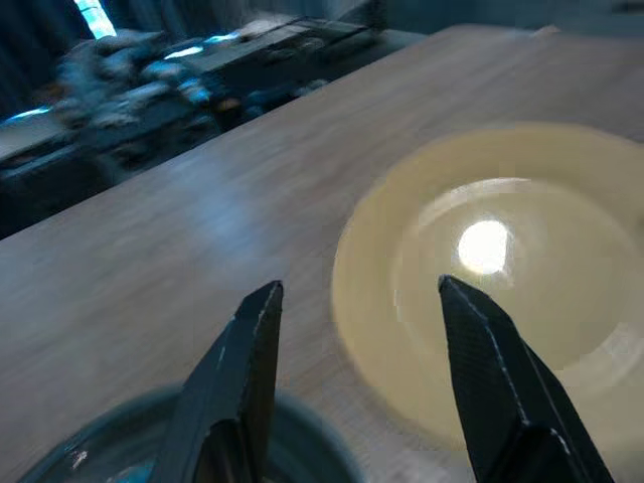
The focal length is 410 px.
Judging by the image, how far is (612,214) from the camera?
23.5 cm

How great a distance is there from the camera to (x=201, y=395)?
6.9 cm

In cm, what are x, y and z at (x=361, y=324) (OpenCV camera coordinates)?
(2.0, 4.6, 23.0)

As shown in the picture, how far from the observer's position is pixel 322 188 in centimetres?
36.9

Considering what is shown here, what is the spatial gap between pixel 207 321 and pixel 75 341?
0.351 ft

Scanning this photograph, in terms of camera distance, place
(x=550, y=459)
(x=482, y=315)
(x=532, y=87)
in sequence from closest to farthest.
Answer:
(x=550, y=459)
(x=482, y=315)
(x=532, y=87)

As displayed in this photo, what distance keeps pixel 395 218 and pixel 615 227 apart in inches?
4.92

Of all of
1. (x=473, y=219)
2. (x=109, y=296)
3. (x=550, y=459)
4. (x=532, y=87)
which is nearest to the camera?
(x=550, y=459)

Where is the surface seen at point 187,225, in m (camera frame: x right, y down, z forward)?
(-0.130, -0.015, 0.386)

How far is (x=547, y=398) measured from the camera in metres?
0.070

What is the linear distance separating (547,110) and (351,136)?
188mm

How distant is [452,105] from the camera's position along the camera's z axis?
44.3cm

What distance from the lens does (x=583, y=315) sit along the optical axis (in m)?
0.195

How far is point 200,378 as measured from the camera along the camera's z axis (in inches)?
2.88

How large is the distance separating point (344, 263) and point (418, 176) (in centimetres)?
8.7

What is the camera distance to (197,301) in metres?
0.307

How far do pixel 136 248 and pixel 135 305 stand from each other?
3.05 inches

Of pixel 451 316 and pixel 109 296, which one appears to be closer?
pixel 451 316

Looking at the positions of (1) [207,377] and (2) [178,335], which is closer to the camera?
(1) [207,377]

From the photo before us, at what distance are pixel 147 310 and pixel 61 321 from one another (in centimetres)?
7.6

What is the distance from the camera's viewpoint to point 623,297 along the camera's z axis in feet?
0.652

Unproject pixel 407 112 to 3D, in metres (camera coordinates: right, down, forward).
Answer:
(0.090, -0.144, 0.456)
